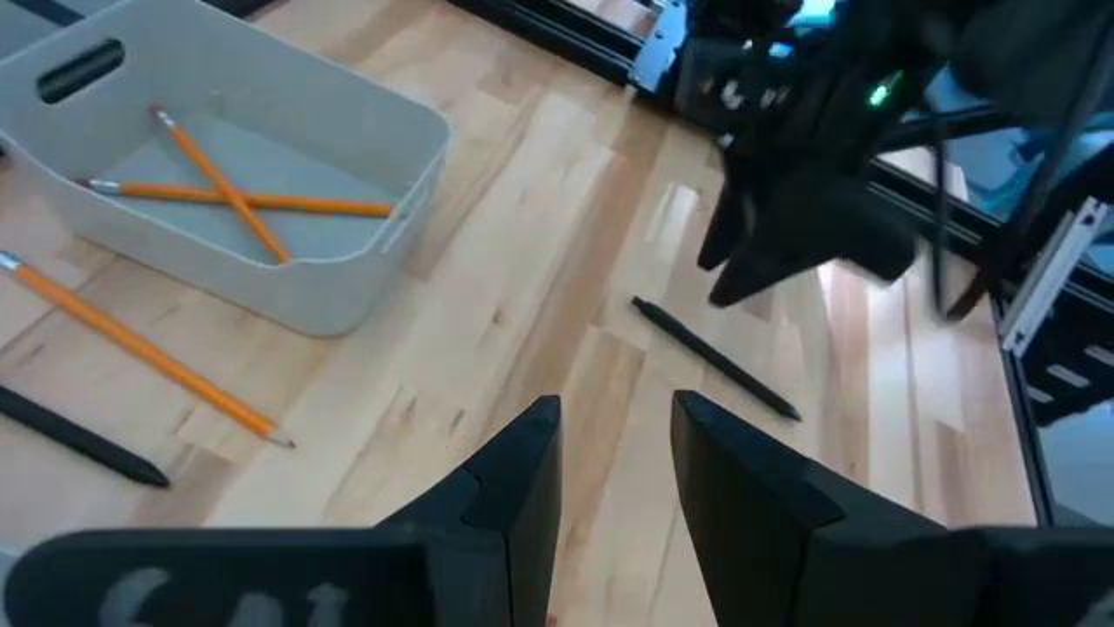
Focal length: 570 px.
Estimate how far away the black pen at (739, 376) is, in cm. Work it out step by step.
Real span: about 14.3 cm
Edge pixels: (634, 298), (799, 420)
Span in pixels = sqrt((799 - 634)^2 + (420 - 298)^2) = 205 px
Distance from the camera = focal length * real span / span in pixels = 570 * 14.3 / 205 = 39.8 cm
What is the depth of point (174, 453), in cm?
26.9
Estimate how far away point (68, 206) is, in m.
0.28
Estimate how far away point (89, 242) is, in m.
0.31
